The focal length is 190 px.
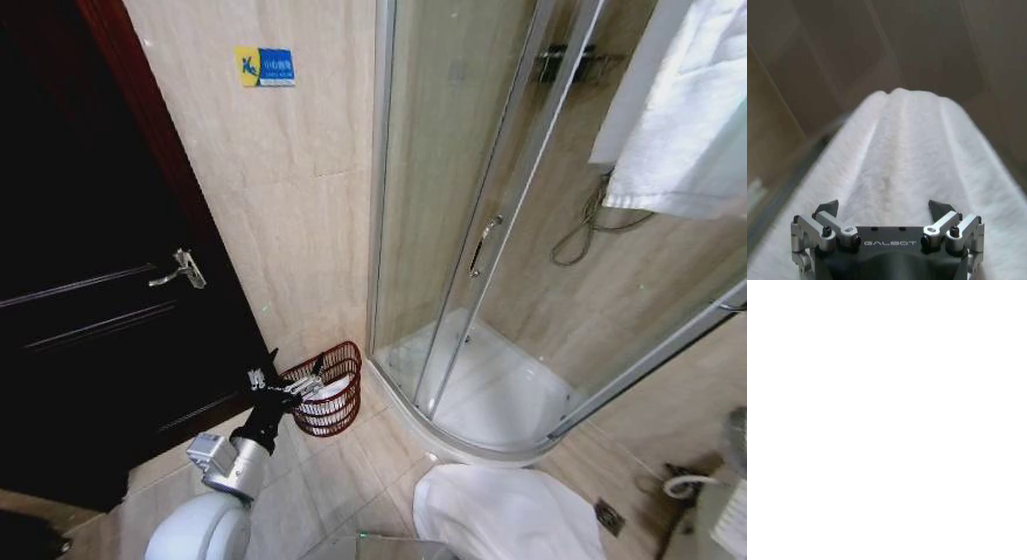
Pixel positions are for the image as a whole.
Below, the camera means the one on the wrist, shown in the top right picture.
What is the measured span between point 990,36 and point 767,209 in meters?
0.825

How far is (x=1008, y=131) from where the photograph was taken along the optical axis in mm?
831

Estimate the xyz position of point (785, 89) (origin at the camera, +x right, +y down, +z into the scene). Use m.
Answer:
(-0.545, -0.202, 0.980)

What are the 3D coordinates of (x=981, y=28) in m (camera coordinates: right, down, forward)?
(0.352, -0.313, 0.737)

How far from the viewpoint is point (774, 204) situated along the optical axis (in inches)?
13.95

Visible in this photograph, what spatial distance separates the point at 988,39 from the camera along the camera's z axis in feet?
2.443

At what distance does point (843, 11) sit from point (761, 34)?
0.441 m

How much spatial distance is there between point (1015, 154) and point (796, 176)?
870 millimetres

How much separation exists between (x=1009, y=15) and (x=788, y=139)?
1029 millimetres

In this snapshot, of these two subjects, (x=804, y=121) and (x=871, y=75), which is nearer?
(x=871, y=75)

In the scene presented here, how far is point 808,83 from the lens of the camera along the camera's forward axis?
3.101 ft

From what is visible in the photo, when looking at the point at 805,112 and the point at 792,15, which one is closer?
the point at 792,15

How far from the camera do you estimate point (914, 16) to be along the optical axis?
0.769 meters

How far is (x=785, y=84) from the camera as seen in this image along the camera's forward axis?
3.182 feet

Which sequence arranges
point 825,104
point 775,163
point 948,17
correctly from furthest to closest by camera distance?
point 825,104 > point 775,163 > point 948,17

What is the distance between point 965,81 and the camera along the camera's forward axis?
806 mm

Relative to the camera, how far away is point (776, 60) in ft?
3.076

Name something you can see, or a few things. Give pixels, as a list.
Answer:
- white towel (915, 151)
